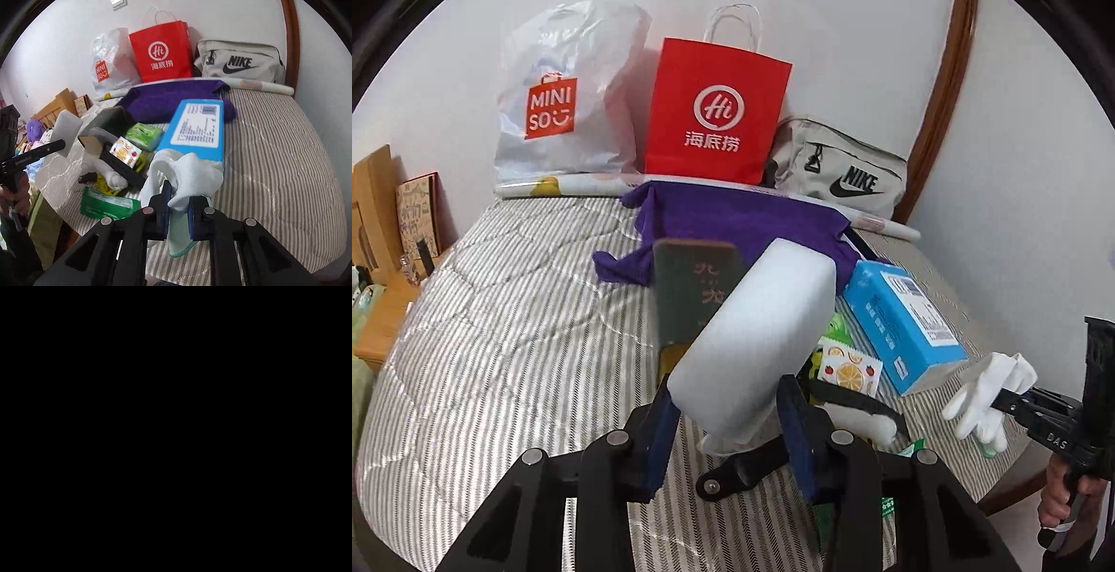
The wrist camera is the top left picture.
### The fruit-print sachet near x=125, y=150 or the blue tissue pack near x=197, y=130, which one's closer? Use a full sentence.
Of the blue tissue pack near x=197, y=130 and the fruit-print sachet near x=125, y=150, the one in front from the camera's view is the blue tissue pack.

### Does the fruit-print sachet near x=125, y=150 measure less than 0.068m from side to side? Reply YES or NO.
YES

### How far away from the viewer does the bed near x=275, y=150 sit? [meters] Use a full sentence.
The distance between the lens and the bed near x=275, y=150 is 0.216m.

